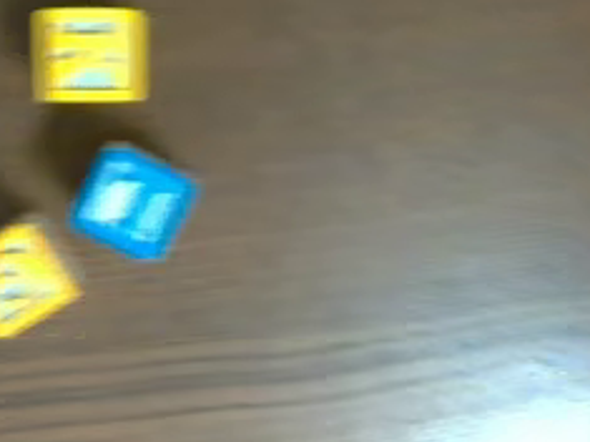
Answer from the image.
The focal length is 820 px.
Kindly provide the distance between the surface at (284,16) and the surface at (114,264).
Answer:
11.3 cm
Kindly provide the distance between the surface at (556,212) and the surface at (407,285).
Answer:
6.6 cm
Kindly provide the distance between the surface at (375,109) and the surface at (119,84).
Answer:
10.1 cm
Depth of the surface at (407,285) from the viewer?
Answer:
32.7 cm
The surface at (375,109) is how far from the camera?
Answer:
31.2 cm
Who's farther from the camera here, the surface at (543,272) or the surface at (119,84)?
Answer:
the surface at (543,272)
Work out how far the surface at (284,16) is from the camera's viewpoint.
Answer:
30.0 cm
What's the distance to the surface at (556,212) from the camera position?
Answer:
33.2 cm
